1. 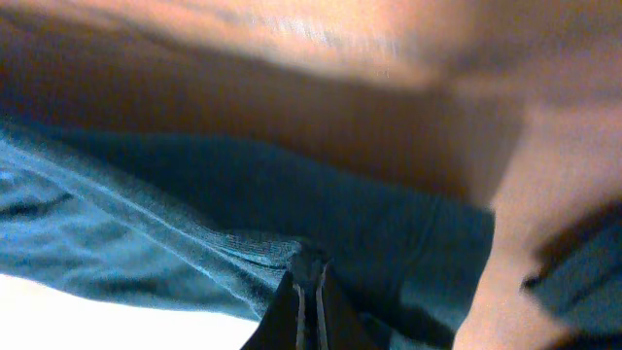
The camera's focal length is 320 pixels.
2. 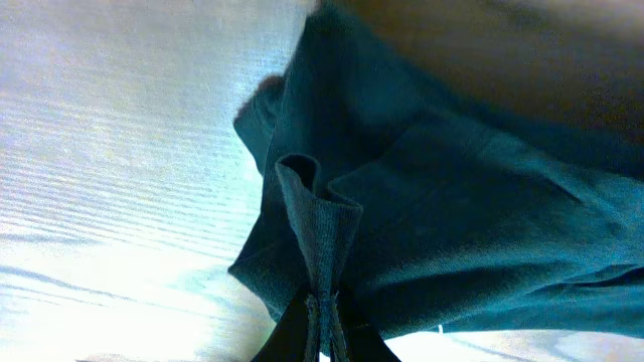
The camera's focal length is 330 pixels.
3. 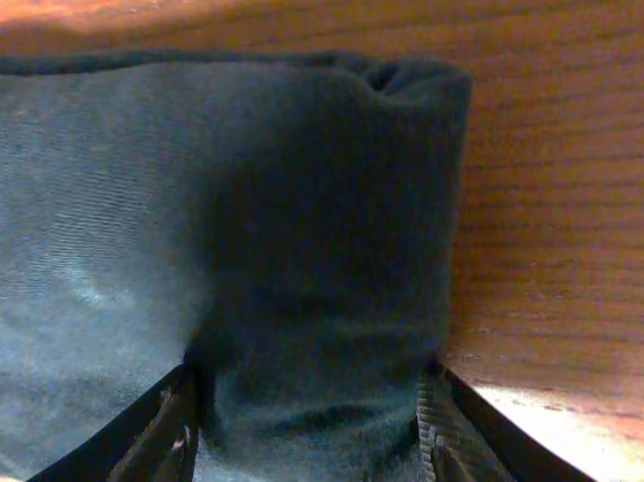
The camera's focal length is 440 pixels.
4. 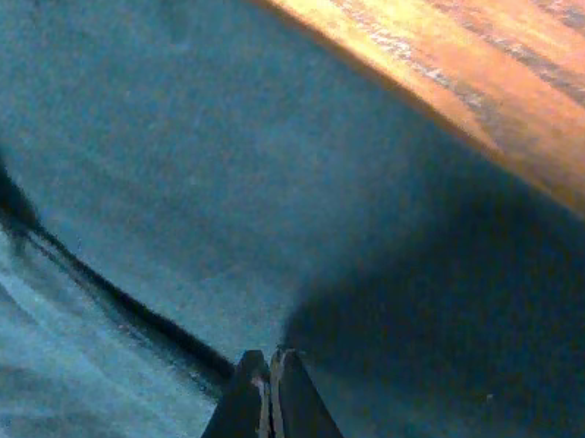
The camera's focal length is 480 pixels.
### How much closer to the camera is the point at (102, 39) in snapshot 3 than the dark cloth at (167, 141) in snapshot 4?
2.5 centimeters

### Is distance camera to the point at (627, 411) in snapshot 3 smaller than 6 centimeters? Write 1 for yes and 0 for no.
0

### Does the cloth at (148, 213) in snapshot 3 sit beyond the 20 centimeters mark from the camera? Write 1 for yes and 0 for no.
0

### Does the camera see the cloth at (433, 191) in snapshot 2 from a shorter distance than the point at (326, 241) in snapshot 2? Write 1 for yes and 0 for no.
0

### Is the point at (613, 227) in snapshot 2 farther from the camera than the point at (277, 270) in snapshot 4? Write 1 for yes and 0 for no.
1

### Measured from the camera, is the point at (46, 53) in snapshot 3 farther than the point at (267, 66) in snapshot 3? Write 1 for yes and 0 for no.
1

